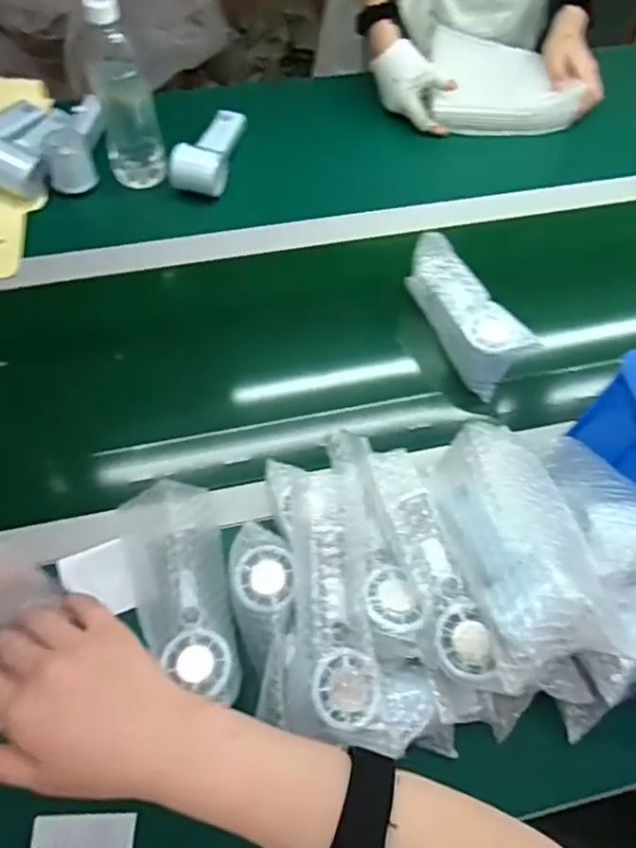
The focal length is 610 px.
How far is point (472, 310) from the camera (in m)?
0.667
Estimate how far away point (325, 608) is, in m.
0.452
